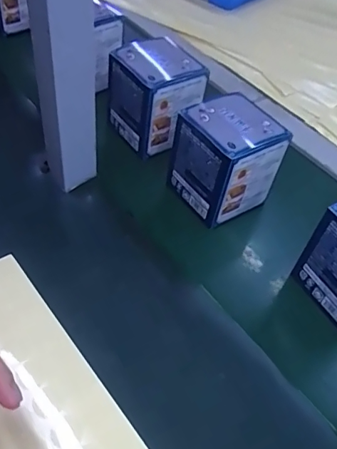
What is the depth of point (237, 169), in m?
0.42
